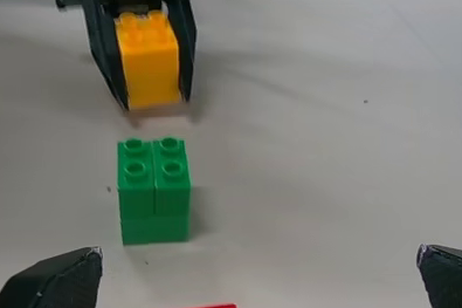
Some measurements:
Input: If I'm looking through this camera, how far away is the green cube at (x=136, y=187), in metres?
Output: About 0.192m
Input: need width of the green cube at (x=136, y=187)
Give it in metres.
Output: About 0.015m
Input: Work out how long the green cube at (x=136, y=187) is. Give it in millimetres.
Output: About 35mm
